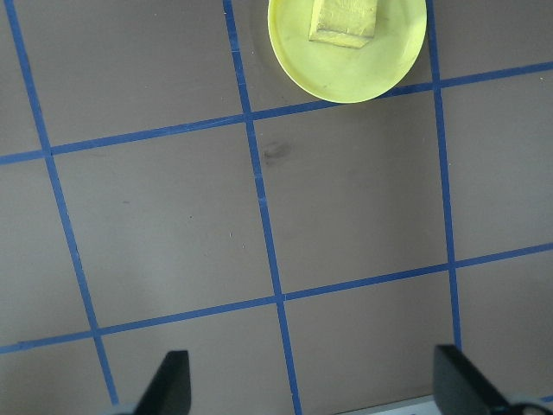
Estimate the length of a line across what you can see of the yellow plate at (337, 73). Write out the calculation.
Real size ≈ 17.2 cm
Opposite edges: (274, 51), (419, 51)
Apparent size = 419 − 274 = 145 px
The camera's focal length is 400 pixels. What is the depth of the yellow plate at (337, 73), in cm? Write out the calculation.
Distance = focal length × real size / apparent size = 400 × 17.2 / 145 = 47.4 cm
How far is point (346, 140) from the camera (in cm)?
50.2
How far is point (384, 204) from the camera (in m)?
0.521
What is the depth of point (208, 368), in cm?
54.7
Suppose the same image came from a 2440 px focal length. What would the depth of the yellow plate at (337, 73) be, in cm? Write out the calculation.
Distance = focal length × real size / apparent size = 2440 × 17.2 / 145 = 289.4 cm
